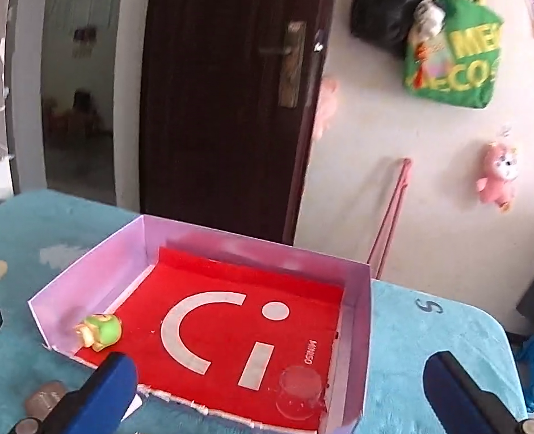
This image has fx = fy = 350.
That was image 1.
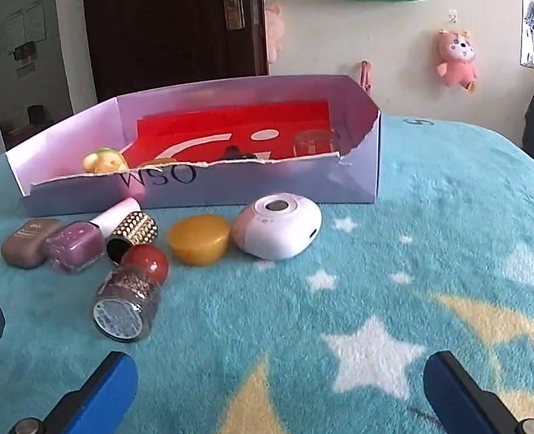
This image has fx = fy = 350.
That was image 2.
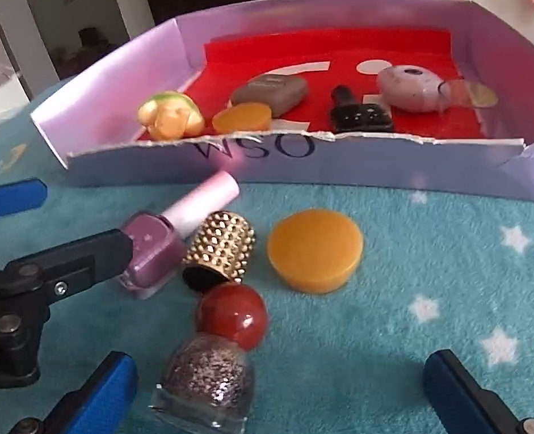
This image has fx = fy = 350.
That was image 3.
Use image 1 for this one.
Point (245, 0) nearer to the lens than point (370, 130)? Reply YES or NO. YES
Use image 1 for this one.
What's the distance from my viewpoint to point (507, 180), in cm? 102.5
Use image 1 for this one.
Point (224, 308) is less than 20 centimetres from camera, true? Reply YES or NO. NO
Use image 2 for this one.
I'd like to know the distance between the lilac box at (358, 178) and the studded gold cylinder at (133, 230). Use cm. 14.7
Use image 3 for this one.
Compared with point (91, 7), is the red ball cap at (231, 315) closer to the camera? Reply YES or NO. YES
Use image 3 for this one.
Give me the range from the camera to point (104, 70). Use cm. 25.3
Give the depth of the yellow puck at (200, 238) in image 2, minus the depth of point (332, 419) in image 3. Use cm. 9.4
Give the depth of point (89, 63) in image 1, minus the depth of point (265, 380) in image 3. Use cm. 329.4
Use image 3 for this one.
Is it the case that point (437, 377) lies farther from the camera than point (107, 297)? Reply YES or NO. NO
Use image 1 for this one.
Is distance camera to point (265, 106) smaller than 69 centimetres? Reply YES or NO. NO
